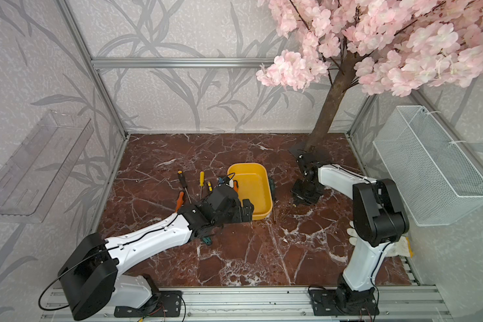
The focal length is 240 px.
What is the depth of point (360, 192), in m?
0.527
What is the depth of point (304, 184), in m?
0.842
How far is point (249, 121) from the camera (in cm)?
122.4
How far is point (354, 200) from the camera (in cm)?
54.6
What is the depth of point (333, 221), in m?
0.930
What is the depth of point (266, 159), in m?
1.129
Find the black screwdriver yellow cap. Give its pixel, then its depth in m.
(180, 174), 1.047 m
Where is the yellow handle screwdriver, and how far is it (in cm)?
(202, 176), 104.8 cm
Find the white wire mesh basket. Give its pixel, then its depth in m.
(431, 171), 0.643 m
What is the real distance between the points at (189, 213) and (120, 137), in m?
0.836
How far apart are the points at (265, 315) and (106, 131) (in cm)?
98.6
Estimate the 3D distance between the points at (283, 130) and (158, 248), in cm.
94.2
